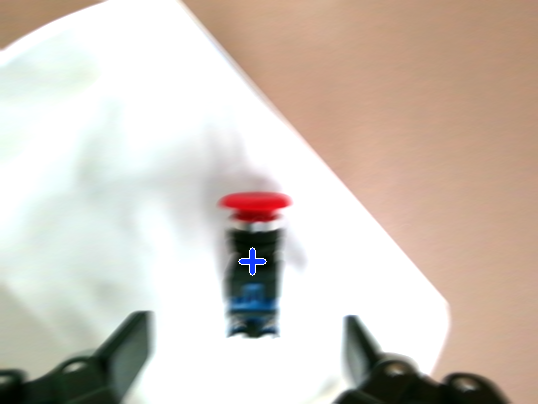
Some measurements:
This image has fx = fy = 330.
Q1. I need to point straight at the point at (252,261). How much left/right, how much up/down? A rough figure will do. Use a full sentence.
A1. To center the point at (252,261) on the tool axis, the gripper moves 1 millimeter right and 26 millimeters up.

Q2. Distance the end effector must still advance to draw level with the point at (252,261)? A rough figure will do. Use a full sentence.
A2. Depth-wise, along the approach, the point at (252,261) lies in front of the fingers by 17 millimeters.

